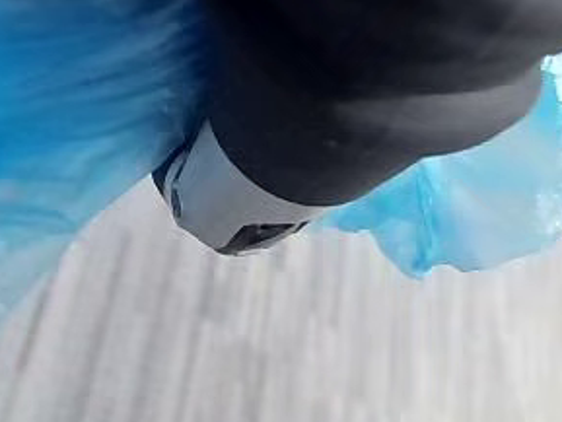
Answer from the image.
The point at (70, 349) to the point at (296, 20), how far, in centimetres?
81.0 cm
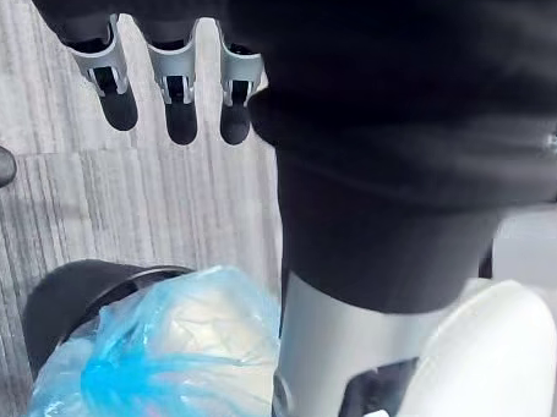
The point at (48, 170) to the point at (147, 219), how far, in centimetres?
16.3 cm
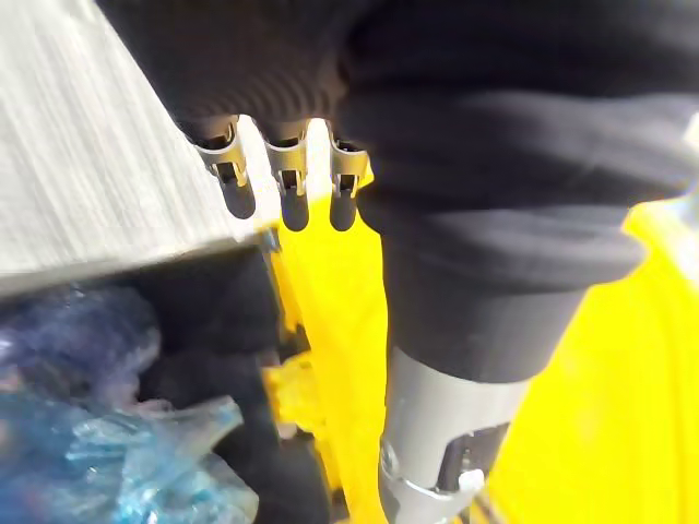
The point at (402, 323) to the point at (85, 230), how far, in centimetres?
63.3 cm
